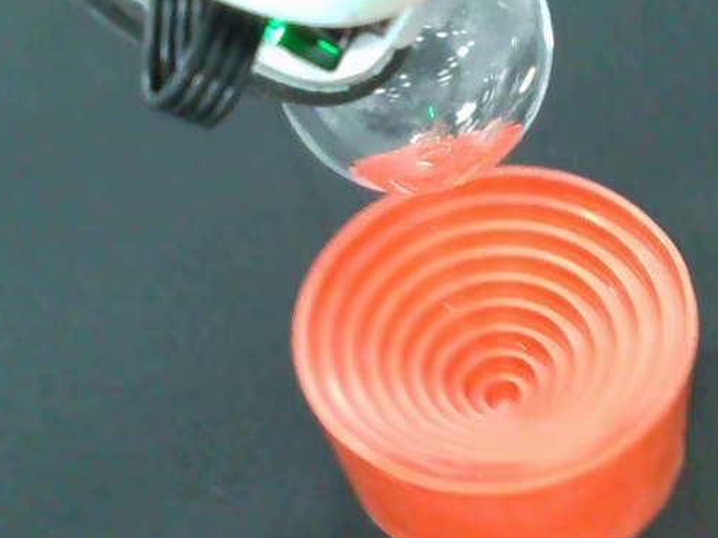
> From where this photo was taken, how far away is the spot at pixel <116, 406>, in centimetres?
Approx. 28 cm.
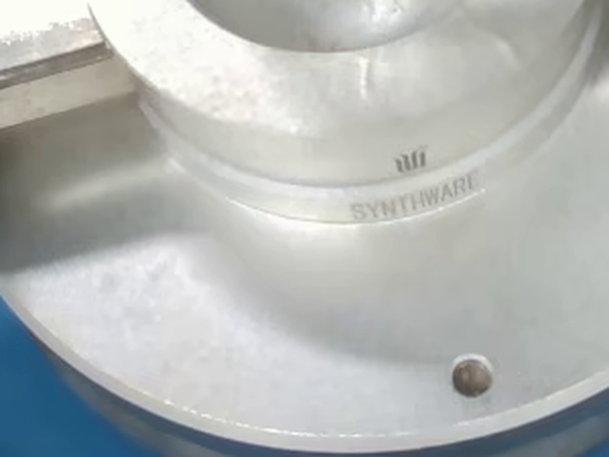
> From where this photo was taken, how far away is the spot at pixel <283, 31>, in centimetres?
Approx. 18 cm.
